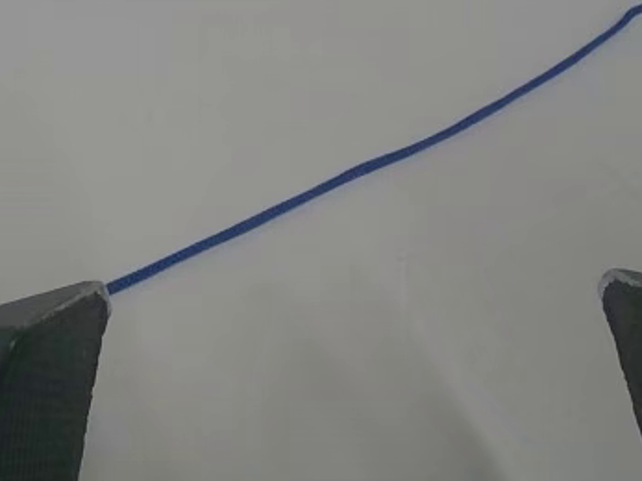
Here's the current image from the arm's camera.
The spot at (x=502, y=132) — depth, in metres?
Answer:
0.211 metres.
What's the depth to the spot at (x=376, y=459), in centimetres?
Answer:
Maybe 14.7 centimetres.
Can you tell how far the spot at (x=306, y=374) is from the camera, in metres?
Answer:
Maybe 0.159 metres.
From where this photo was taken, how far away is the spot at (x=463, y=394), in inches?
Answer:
6.2 inches, roughly.
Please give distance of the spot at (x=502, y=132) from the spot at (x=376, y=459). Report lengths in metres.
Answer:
It comes to 0.107 metres.
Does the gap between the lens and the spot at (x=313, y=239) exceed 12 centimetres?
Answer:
Yes.
